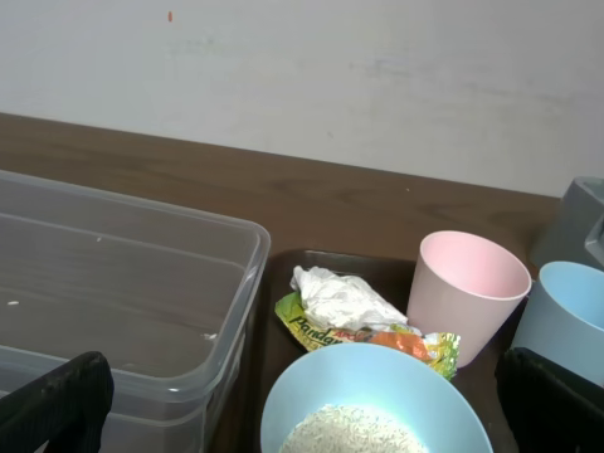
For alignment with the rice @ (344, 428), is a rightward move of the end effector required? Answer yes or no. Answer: Yes
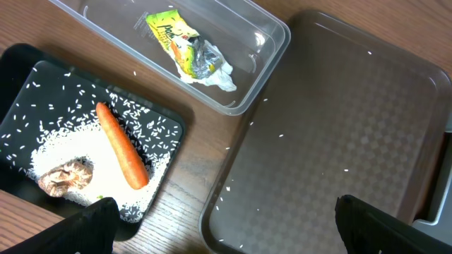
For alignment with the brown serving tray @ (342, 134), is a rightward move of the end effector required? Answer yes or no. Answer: Yes
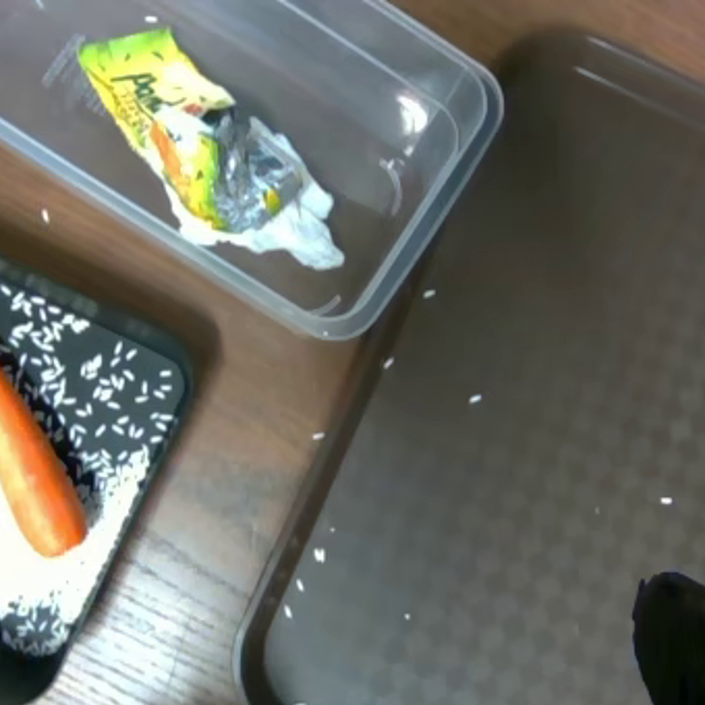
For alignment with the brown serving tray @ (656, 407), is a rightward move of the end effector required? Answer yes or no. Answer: Yes
